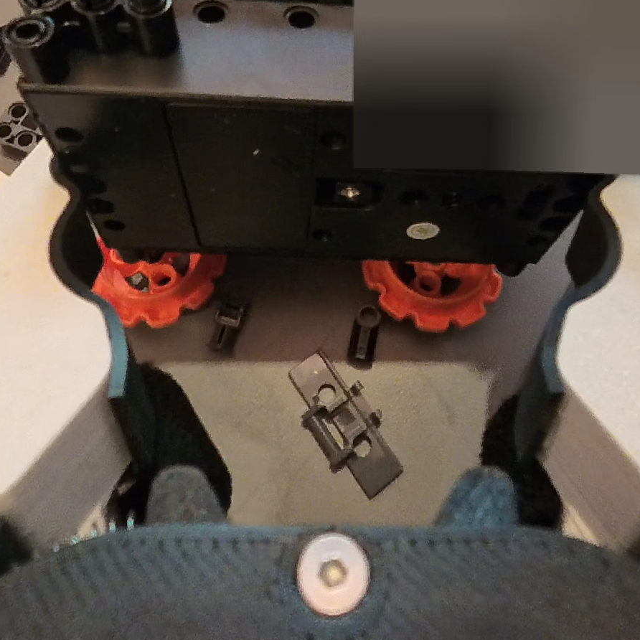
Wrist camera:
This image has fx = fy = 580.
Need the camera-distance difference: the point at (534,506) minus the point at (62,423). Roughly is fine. approx. 10 centimetres
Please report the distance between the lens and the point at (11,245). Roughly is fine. approx. 9 centimetres
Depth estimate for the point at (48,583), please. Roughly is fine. approx. 6 centimetres
